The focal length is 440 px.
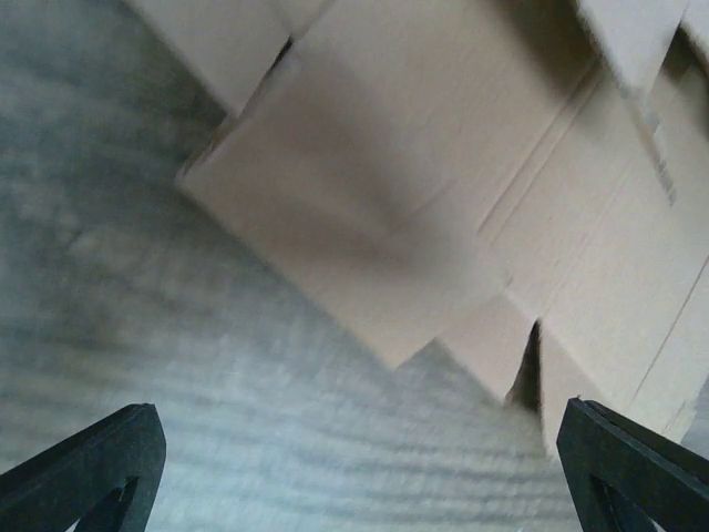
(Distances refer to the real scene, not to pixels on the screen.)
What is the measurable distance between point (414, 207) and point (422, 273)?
0.02 meters

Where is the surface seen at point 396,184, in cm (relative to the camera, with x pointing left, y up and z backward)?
(-1.3, 3.0, -15.1)

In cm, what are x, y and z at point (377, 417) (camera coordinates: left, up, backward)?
(-0.7, -5.3, -15.6)

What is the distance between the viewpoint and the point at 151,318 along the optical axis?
119 mm

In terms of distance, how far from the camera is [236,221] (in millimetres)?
128

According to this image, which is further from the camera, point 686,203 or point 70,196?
point 686,203

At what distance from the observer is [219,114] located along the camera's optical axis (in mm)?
123

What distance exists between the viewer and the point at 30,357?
4.24 inches

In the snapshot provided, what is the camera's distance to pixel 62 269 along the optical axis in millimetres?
109

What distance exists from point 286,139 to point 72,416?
0.10 metres

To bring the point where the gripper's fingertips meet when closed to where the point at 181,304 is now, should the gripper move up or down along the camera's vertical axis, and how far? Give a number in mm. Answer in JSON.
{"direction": "up", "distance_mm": 25}

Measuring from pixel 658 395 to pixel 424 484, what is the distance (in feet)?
0.51

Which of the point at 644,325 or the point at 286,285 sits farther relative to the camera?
the point at 644,325

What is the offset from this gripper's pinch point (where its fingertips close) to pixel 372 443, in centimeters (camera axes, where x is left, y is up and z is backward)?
(-0.4, -2.8, -6.0)

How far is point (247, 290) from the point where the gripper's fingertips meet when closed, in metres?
0.06

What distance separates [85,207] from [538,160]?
0.16 meters

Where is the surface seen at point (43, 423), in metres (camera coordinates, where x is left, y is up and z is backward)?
(0.081, -0.040, -0.110)

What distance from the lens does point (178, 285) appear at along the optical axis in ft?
0.40

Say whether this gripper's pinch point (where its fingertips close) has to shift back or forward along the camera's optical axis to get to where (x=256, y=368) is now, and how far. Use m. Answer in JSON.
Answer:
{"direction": "forward", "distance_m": 0.039}

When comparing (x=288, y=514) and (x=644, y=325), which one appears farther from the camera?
(x=644, y=325)

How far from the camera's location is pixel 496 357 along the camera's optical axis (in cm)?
17.9

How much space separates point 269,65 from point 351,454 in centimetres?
13.0

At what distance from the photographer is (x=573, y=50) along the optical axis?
0.604 feet

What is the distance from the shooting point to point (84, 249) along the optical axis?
0.11 metres

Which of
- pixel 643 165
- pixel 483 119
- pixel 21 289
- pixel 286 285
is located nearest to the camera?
pixel 21 289

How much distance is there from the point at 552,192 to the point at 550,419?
4.03 inches

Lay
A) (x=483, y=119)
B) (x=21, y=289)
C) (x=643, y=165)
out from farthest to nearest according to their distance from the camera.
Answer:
(x=643, y=165)
(x=483, y=119)
(x=21, y=289)
